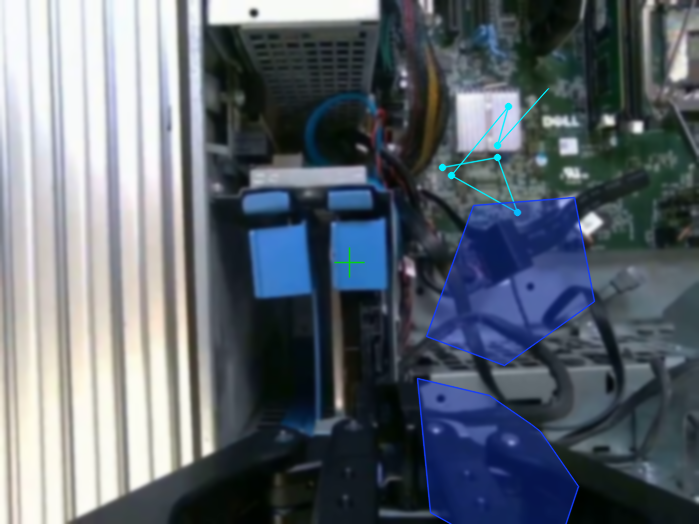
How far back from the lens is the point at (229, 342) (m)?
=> around 0.190 meters
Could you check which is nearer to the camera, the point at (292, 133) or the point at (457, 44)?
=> the point at (292, 133)
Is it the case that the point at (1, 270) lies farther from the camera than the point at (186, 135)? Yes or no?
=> yes
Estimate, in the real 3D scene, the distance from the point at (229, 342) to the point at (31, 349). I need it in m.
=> around 0.222 meters
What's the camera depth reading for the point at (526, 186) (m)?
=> around 0.300 meters
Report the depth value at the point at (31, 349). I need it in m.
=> around 0.314 meters
